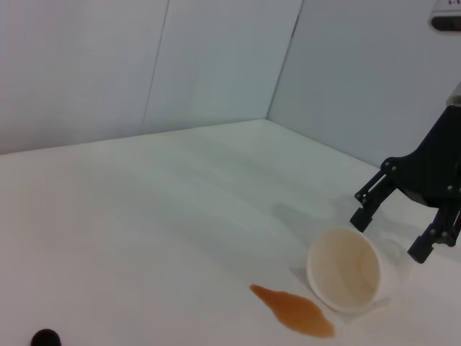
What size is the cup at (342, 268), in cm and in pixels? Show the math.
Real size ≈ 10.5 cm
Opposite edges: (307, 258), (400, 286)
Size in the image = √((400 − 307)² + (286 − 258)²) = 97 px
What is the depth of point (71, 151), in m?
0.514
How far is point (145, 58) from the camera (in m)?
0.594
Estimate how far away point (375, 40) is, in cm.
82.8
